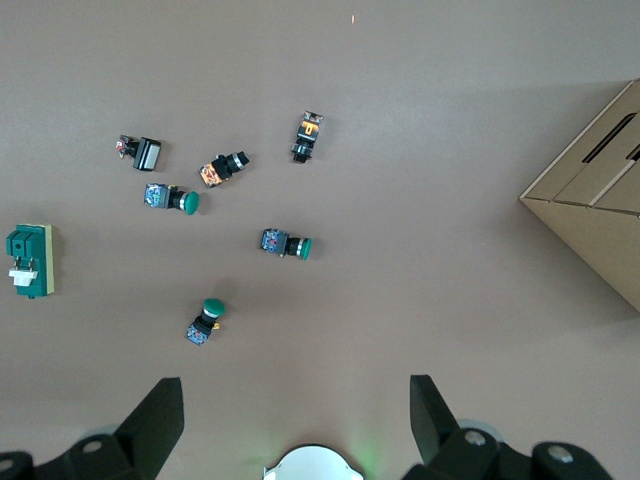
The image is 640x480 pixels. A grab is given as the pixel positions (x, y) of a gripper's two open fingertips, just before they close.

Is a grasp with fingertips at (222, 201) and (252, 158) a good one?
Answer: No

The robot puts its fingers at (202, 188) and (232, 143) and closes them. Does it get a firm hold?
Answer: Yes

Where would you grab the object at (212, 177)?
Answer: [[216, 152], [236, 181]]

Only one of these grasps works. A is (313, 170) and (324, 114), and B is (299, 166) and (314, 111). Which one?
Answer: B

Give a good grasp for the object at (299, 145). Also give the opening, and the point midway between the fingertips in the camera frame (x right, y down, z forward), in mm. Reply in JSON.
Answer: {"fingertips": [[292, 133], [321, 145]], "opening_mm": 49, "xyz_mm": [-24, -162, 612]}

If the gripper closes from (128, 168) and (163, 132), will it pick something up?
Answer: Yes

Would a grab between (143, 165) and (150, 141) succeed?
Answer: No

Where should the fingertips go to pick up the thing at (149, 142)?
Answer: [[133, 170], [145, 131]]

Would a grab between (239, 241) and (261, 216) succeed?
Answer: No

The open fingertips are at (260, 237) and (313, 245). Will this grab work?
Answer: Yes

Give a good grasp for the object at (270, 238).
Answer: [[283, 258], [290, 226]]

